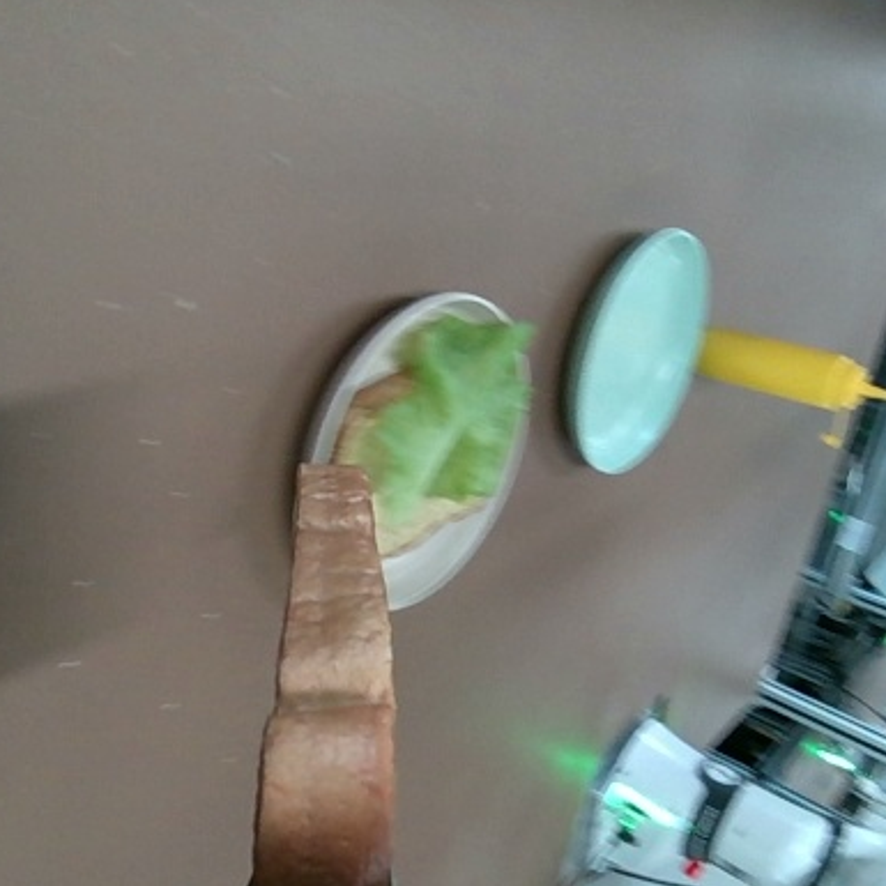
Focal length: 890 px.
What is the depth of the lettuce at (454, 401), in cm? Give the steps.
Physical size ≈ 11.9 cm
Edge pixels: (418, 509), (482, 322)
Size in pixels = √((482 − 418)² + (509 − 322)²) = 198 px
Distance = focal length × physical size / size in pixels = 890 × 11.9 / 198 = 53.5 cm
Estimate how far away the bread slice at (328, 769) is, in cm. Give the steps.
Physical size ≈ 1.8 cm
Edge pixels: (261, 765), (392, 774)
Size in pixels = √((392 − 261)² + (774 − 765)²) = 131 px
Distance = focal length × physical size / size in pixels = 890 × 1.8 / 131 = 12.2 cm
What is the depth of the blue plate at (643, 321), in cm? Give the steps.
Physical size ≈ 19.6 cm
Edge pixels: (600, 468), (672, 227)
Size in pixels = √((672 − 600)² + (468 − 227)²) = 252 px
Distance = focal length × physical size / size in pixels = 890 × 19.6 / 252 = 69.2 cm
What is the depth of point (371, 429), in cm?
48.3
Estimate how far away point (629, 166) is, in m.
0.646
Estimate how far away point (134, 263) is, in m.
0.371
